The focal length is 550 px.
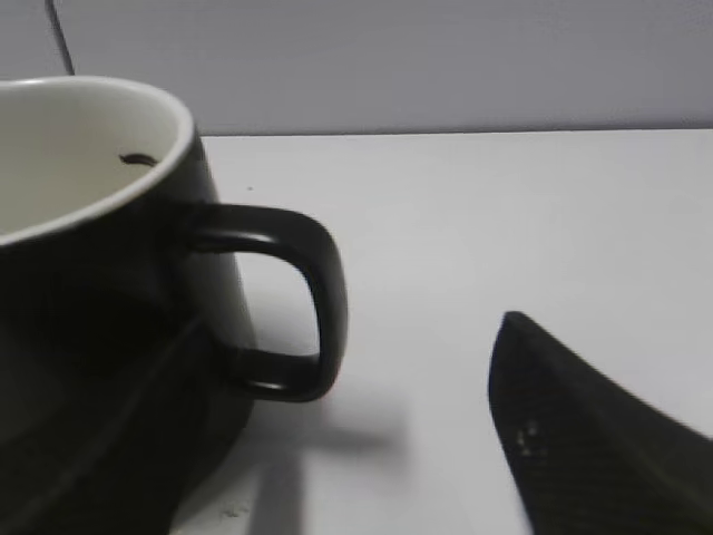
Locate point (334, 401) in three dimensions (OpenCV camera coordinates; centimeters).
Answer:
(-0.7, 4.6, 16.2)

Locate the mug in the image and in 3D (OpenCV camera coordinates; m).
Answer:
(100, 301), at (-0.046, 0.010, 0.099)

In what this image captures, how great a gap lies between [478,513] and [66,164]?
14.2 cm

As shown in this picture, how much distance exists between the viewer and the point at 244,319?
5.85 inches

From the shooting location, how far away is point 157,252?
10.6 cm

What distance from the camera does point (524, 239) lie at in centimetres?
22.5

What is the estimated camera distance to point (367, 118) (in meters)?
0.308

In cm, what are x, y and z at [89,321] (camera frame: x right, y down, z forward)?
(-4.8, 1.3, 9.9)

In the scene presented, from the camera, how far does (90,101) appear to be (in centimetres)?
14.2

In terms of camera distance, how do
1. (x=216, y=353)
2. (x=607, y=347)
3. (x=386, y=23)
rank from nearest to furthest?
(x=216, y=353) < (x=607, y=347) < (x=386, y=23)

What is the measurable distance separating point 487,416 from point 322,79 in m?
0.203

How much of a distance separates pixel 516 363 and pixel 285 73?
230 mm

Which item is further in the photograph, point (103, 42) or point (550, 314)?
point (103, 42)

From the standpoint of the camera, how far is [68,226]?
0.091 meters

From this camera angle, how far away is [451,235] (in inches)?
8.99

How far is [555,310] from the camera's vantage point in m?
0.191

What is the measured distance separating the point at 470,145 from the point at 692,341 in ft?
0.497

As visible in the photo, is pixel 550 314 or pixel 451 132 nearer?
pixel 550 314
